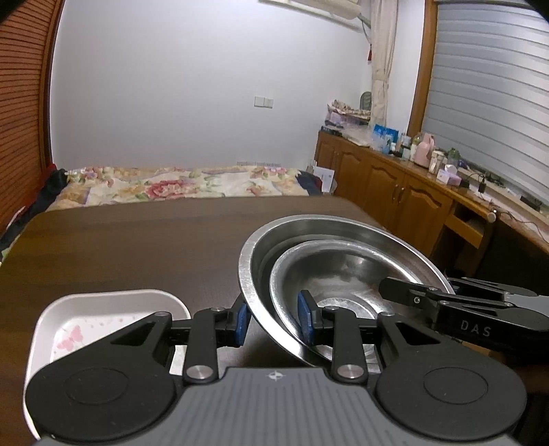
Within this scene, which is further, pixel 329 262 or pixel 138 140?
pixel 138 140

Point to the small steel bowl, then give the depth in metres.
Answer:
[339, 270], 0.215 metres

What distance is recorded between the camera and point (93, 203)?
864 mm

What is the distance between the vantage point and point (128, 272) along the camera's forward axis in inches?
10.16

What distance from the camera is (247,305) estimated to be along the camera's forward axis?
0.407 ft

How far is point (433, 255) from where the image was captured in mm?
1221

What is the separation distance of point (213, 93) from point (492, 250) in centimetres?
202.1

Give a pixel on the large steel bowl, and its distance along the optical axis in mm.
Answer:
[274,236], 192 mm

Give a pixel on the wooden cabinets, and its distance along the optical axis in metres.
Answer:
[377,178], 1.576 metres

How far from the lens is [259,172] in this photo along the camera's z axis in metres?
1.425

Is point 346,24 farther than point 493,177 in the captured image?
Yes

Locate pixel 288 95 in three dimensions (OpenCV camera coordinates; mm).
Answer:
(88, -1222, 1954)

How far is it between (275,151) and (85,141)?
167.5 centimetres

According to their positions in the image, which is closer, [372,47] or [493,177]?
[493,177]

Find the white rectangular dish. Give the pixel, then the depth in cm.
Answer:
(102,302), 18.2 cm

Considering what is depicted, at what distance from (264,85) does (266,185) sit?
1132 millimetres

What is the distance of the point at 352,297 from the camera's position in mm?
207

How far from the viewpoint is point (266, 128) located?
2.058 m

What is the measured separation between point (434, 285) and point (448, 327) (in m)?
0.062

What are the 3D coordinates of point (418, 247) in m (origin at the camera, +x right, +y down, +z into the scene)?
(0.797, 0.055, 1.290)

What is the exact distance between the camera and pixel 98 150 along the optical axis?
1.600 metres
